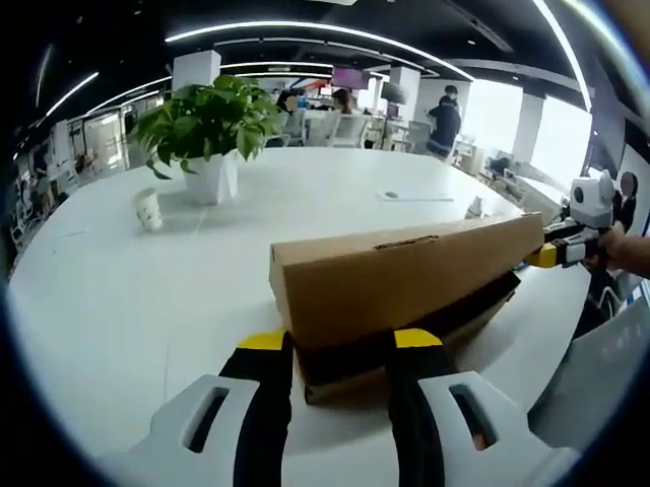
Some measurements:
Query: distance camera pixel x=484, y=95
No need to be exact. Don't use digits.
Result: three thousand five hundred sixty-one millimetres
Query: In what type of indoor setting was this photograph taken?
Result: An open-plan office
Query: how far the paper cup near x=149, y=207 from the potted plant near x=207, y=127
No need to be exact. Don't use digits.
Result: two hundred seven millimetres
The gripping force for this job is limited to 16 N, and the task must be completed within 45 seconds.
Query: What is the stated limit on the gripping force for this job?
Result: The gripping force is limited to 16 N.
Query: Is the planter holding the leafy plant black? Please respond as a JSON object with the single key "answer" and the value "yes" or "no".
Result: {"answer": "no"}
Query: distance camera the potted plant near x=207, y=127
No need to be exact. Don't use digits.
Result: three hundred thirty-six millimetres
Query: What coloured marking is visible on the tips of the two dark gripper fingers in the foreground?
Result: Yellow tips
